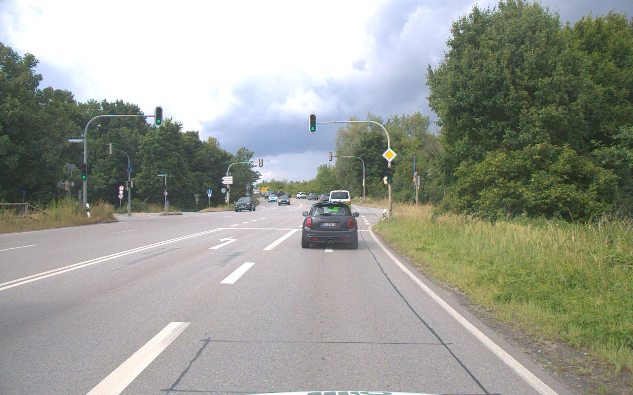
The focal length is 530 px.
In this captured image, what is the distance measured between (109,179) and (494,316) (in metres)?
68.1

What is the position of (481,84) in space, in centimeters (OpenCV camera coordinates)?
(745, -487, 2478)

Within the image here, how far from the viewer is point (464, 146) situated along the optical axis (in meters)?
25.8

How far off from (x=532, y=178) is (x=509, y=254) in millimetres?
11914

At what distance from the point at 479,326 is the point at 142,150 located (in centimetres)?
6713

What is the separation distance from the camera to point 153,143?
2637 inches

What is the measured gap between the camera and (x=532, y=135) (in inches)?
920

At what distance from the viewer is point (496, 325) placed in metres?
6.49

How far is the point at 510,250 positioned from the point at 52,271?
33.0 feet

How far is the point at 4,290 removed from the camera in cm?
854

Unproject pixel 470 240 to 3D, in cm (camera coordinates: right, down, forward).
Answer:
(409, 121, 1464)

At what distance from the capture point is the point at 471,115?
25.7 meters

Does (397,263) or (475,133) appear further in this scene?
(475,133)

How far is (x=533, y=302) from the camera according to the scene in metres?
7.41

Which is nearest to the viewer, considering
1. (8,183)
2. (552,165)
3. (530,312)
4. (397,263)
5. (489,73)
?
(530,312)

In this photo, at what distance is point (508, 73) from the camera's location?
935 inches

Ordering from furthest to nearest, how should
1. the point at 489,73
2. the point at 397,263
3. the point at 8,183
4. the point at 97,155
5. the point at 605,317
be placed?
the point at 97,155
the point at 8,183
the point at 489,73
the point at 397,263
the point at 605,317

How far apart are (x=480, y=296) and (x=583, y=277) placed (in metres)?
1.67

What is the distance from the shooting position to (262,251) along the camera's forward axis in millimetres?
15204

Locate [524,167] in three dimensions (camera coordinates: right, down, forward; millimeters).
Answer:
(8924, -1121, 23426)

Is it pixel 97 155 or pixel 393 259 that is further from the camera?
pixel 97 155

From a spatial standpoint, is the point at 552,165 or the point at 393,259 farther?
the point at 552,165

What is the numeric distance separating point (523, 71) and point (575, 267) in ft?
59.2
